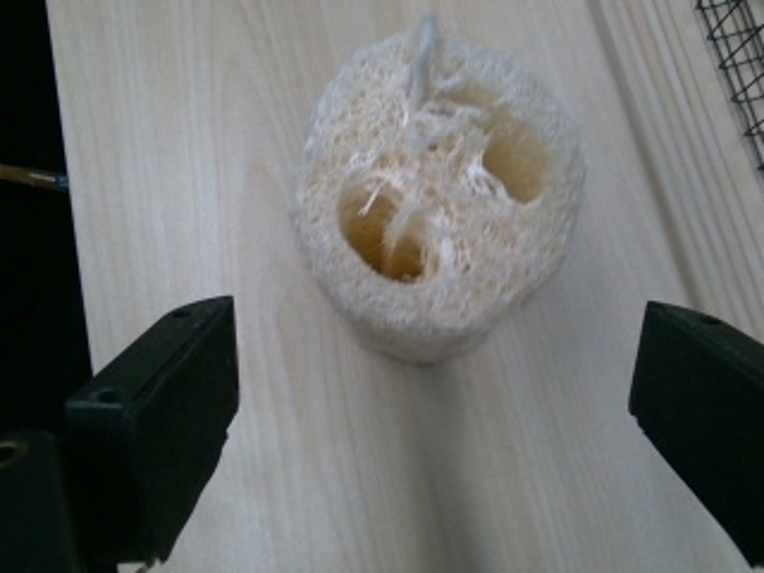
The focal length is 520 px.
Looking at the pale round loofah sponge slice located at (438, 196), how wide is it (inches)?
about 2.3 inches
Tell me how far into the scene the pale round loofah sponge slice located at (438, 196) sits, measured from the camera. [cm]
about 10.0 centimetres
